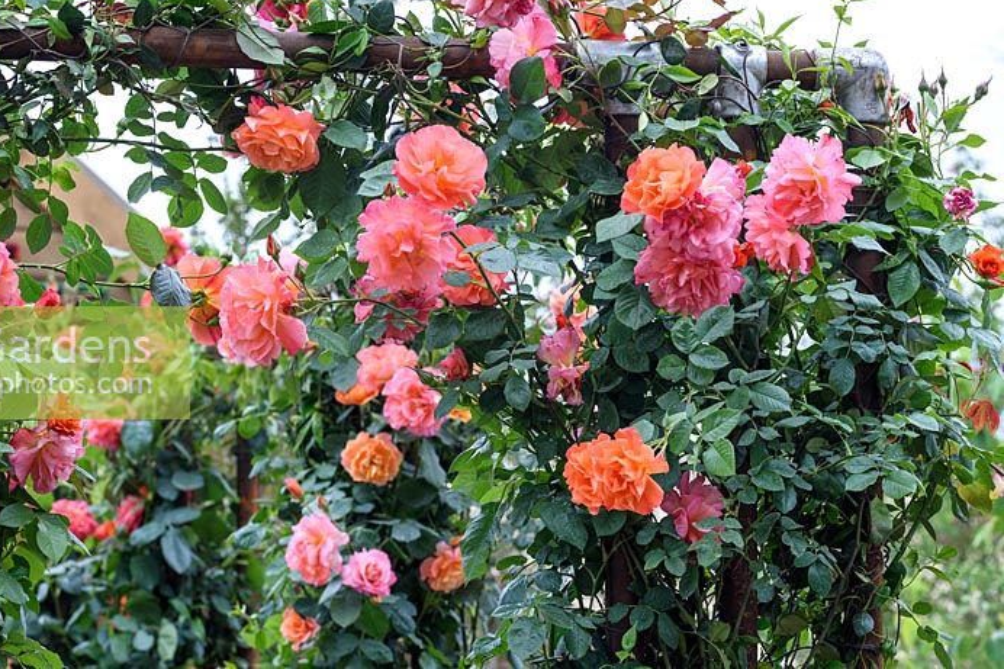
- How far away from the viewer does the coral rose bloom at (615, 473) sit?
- Approximately 1823 millimeters.
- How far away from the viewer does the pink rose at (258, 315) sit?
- Approximately 1905 millimeters.
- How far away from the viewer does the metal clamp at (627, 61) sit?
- Approximately 1978 millimeters.
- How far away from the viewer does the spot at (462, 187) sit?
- Approximately 1825 millimeters.
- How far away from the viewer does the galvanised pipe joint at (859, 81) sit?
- Approximately 2057 millimeters.
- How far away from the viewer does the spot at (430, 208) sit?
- Approximately 1832 millimeters.
